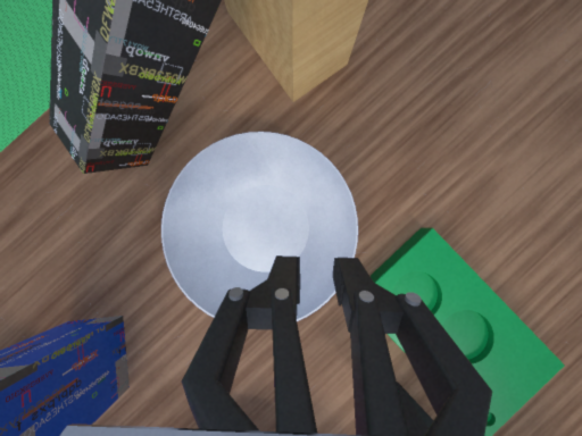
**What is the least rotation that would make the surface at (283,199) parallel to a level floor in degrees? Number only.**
0

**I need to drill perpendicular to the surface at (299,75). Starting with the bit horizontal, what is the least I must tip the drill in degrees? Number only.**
0

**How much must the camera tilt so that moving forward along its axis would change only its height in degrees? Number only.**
2

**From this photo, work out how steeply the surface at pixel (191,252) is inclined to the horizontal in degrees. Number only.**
50

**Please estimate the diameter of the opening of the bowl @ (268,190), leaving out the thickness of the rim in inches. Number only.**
5

